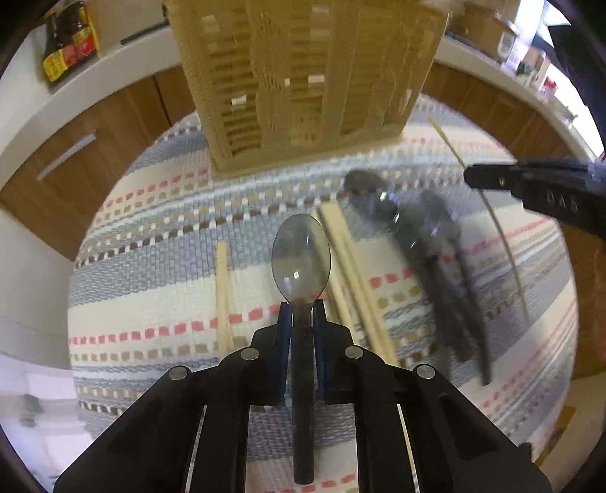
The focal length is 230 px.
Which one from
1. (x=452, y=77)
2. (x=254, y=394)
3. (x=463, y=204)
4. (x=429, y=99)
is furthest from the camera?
(x=452, y=77)

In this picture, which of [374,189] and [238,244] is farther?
[374,189]

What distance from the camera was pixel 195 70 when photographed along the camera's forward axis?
0.279ft

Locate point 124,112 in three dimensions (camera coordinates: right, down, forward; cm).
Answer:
(-22.7, -17.7, 19.1)

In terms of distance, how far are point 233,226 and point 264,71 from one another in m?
0.103

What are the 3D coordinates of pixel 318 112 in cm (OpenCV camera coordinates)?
(1.1, -9.5, 13.9)

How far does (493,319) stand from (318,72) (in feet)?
0.708

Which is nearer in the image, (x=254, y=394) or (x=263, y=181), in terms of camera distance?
(x=254, y=394)

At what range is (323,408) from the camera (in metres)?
0.112

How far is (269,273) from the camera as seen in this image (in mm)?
143

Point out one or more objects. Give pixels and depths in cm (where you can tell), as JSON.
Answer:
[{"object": "clear grey plastic spoon", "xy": [301, 258]}, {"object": "striped woven mat", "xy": [152, 273], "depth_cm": 13.9}, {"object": "tan slatted utensil basket", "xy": [303, 76], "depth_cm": 11.0}]

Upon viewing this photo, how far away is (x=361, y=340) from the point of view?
0.419 feet

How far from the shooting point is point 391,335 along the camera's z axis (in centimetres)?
12.9

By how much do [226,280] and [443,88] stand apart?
507 mm

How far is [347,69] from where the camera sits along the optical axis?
111 mm

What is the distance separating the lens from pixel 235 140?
142 mm

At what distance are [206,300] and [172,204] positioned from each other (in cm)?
8.4

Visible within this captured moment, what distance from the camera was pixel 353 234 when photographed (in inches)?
6.12
